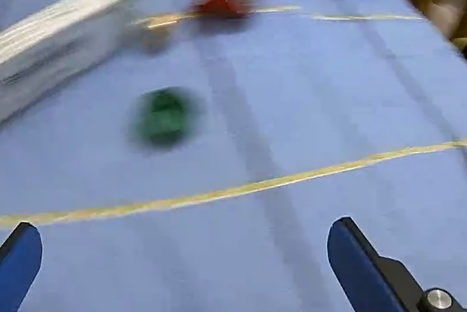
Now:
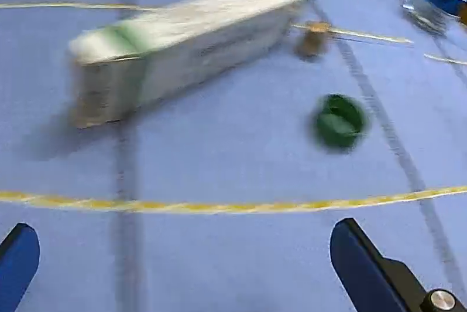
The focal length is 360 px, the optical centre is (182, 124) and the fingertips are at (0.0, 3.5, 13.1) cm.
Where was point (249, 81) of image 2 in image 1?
[86, 88]
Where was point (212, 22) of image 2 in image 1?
[3, 55]
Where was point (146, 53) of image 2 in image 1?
out of view
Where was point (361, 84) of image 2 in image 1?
[212, 70]
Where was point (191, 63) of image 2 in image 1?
[6, 92]
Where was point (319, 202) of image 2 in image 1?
[132, 205]
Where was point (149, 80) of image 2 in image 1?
out of view
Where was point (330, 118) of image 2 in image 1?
[153, 115]
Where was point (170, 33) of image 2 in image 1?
out of view
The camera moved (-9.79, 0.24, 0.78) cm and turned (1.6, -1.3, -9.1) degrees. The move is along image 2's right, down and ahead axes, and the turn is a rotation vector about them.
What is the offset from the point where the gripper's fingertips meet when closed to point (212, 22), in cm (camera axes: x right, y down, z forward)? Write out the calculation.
In image 1: (3, 55)
Lens distortion: too large to triangulate
Depth by eye ≈ 17.1 cm
Right of the camera ≈ 1.5 cm
Down from the camera ≈ -5.0 cm
From the fingertips = (right, down, depth) − fingertips = (1.5, -5.0, 17.1) − (0.0, 3.5, 13.1) = (1.5, -8.5, 4.0) cm
Between the fingers? no
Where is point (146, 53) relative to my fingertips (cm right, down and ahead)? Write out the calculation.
In image 1: out of view, so can't triangulate
Depth by eye ≈ 14.7 cm
Right of the camera = (x − centre x) × depth / focal length = (146 − 182) × 14.7 / 360 = -1.5 cm
Down from the camera = (y − centre y) × depth / focal length = (53 − 124) × 14.7 / 360 = -2.9 cm
From the fingertips = (right, down, depth) − fingertips = (-1.5, -2.9, 14.7) − (0.0, 3.5, 13.1) = (-1.5, -6.4, 1.6) cm
Between the fingers? no
